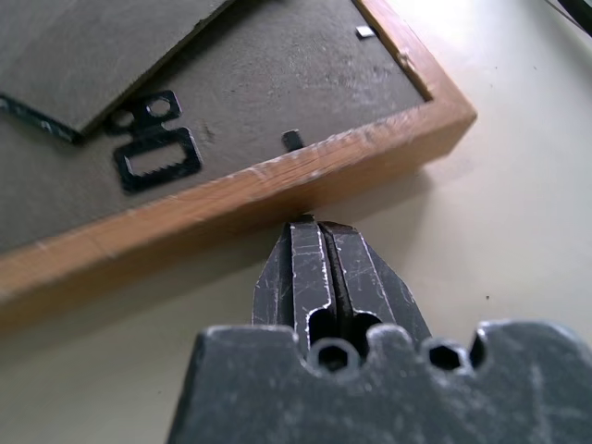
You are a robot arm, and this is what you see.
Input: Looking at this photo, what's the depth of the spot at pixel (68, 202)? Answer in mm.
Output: 90 millimeters
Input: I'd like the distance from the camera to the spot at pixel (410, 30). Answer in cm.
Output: 11.4 centimeters
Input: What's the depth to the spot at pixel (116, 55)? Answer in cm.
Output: 11.2 centimeters
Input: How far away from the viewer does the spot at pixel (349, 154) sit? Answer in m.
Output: 0.095 meters
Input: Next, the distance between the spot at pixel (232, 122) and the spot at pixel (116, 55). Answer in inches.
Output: 1.8 inches
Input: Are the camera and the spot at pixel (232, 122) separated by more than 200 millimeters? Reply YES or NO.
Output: NO
